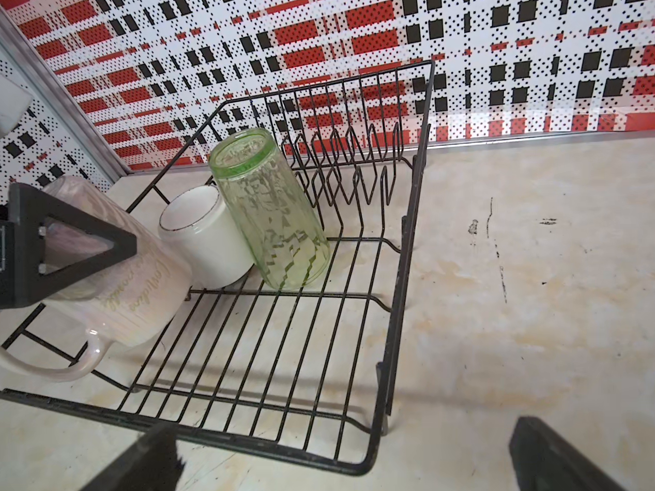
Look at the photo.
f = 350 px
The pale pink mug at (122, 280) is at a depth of 288 millimeters.
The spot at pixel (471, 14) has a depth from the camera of 438 millimeters.
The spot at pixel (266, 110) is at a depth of 637 millimeters.
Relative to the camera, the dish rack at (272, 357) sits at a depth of 352 millimeters.
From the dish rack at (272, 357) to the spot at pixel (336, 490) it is 131 millimeters.
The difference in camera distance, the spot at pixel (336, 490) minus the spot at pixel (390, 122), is -321 millimeters.
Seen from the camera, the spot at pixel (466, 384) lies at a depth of 278 millimeters.
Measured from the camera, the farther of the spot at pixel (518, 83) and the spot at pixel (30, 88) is the spot at pixel (30, 88).
